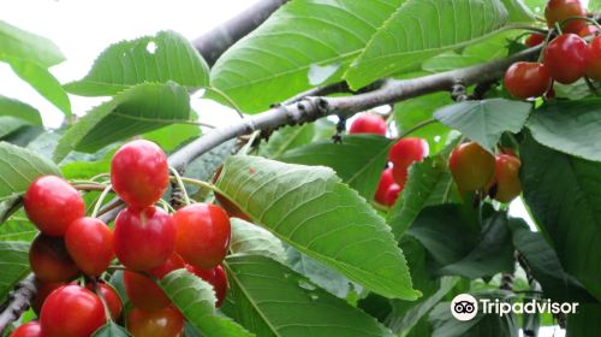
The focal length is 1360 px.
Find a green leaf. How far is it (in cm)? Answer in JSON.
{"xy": [317, 219], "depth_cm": 47.9}
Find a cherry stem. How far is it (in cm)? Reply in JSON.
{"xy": [180, 184], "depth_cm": 48.7}
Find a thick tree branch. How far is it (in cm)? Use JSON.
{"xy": [346, 105], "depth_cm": 60.6}
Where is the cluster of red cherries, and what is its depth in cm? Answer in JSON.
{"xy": [394, 157], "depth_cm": 73.8}
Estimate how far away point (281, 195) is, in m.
0.481
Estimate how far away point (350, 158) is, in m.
0.674
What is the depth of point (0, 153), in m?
0.474
